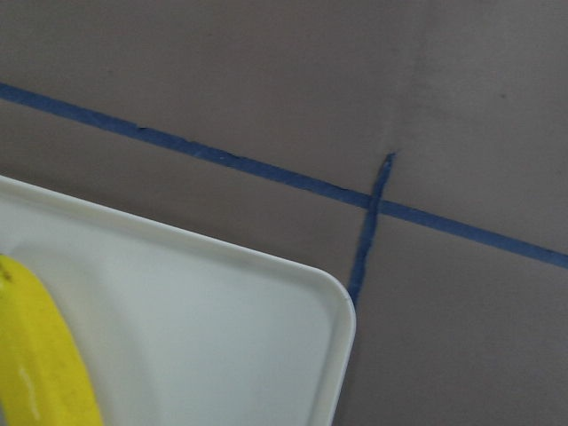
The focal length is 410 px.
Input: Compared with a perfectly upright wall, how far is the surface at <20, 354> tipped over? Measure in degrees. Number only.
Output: 88
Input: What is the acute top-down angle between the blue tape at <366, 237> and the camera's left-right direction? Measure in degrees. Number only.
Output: 74
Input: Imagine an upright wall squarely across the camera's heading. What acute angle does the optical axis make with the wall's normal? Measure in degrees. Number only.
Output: 77
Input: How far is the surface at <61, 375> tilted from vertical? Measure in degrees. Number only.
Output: 38
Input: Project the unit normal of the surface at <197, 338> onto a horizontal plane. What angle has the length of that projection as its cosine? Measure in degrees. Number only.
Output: 90
